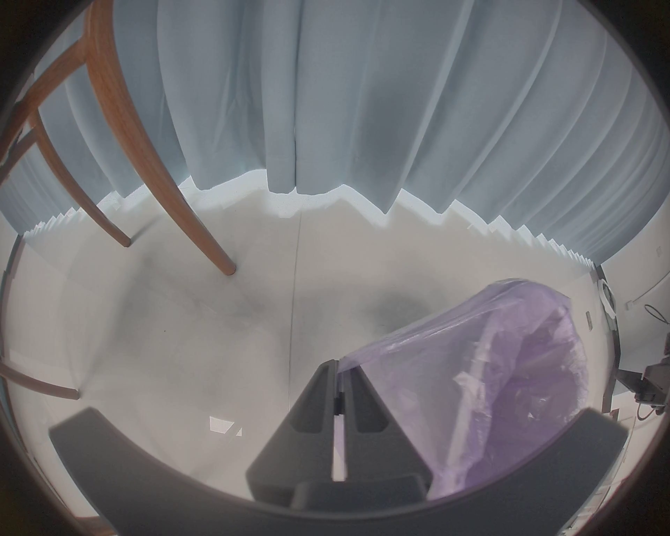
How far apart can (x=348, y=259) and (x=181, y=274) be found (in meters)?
0.343

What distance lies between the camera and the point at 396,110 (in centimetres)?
22.9

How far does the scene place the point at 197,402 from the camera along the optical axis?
20.6 centimetres

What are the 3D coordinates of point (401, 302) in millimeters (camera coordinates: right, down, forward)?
(130, 65, 340)

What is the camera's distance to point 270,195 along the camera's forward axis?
0.410 meters

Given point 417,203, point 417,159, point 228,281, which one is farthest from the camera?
point 417,203

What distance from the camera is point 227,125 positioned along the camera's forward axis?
0.256 m

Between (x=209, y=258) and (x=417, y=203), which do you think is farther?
(x=417, y=203)

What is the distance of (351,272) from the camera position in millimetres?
352

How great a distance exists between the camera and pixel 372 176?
1.192ft

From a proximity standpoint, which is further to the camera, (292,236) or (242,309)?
(292,236)

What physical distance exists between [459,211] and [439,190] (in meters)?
0.169

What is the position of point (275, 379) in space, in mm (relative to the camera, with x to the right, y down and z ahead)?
(-93, 174, 250)

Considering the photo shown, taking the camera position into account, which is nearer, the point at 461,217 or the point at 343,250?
the point at 343,250

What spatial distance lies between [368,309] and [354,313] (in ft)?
0.093

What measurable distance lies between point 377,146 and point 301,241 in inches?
9.53

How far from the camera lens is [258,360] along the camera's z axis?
25.9cm

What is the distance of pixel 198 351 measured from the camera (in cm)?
24.5

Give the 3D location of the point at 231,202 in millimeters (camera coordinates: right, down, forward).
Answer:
(-250, -160, 385)

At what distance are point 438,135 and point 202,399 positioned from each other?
2.180 ft

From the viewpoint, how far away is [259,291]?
1.015 ft

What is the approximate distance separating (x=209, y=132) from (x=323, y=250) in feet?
1.072

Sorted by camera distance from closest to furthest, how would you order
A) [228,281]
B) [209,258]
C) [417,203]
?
[209,258] < [228,281] < [417,203]
